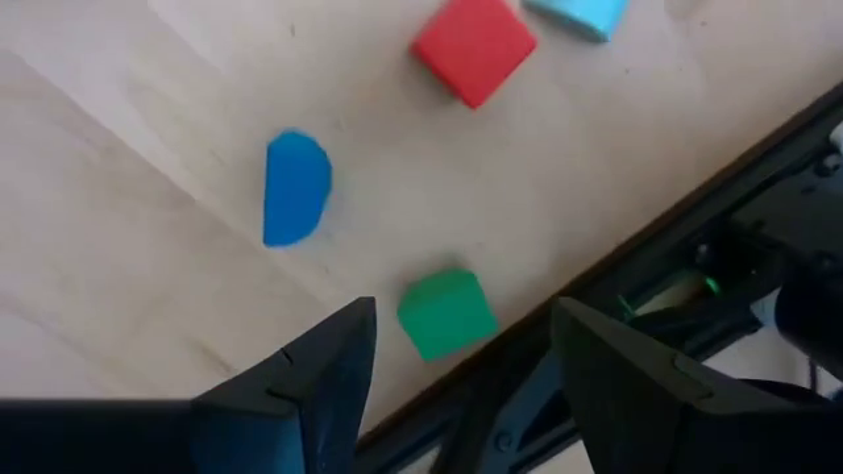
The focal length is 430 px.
From this photo, how wide is the teal block at (445, 316)?
1.5 inches wide.

Need the closer of the red block at (476, 41) and the teal block at (445, 316) to the camera.
Closer: the red block

how far the blue block at (297, 157) from the teal block at (445, 316)
Roughly 3.6 inches.

